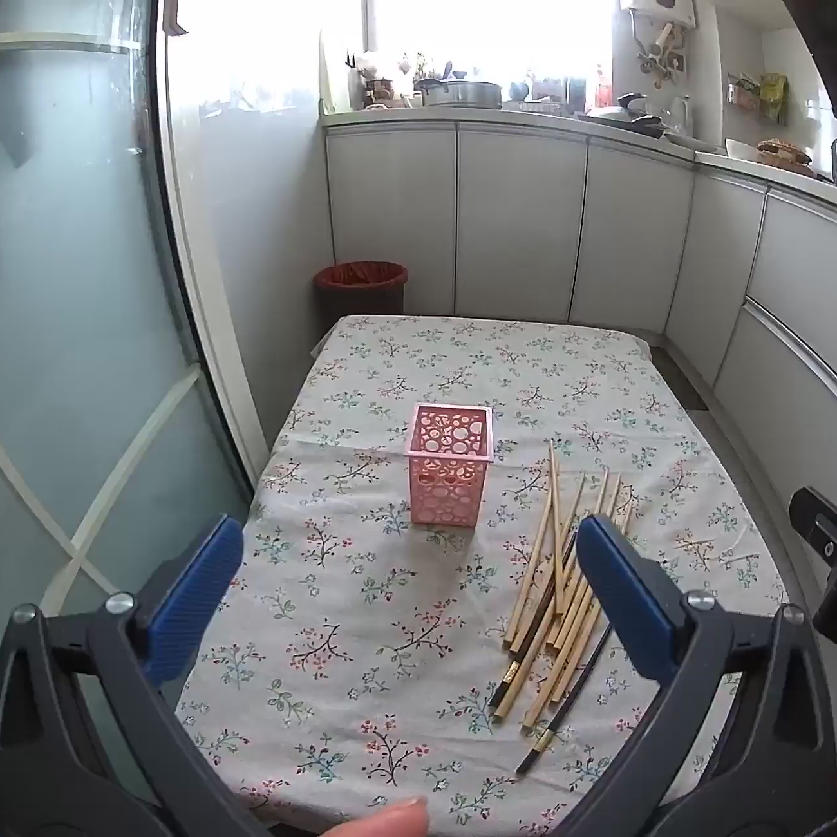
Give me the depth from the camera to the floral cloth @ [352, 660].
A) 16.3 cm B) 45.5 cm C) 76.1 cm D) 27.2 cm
D
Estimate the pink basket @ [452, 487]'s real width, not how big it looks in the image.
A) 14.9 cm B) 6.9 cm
B
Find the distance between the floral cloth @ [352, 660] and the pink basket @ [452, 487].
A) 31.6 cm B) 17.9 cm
B
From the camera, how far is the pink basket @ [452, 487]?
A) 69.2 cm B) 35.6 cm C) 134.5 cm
B
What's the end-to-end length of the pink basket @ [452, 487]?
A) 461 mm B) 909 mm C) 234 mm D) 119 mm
D
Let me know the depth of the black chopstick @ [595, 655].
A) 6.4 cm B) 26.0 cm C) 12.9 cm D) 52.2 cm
B
